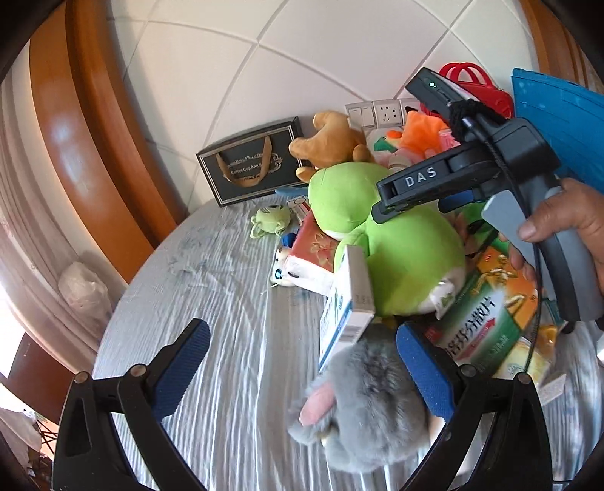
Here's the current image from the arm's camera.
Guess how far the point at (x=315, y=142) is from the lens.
Approximately 281 millimetres.
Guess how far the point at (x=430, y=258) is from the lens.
Approximately 171 millimetres.
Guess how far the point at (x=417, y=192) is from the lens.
Approximately 124 millimetres.
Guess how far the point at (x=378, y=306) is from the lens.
Approximately 187 millimetres.
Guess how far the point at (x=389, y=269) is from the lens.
Approximately 185 millimetres.
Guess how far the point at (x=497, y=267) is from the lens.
Approximately 171 millimetres.
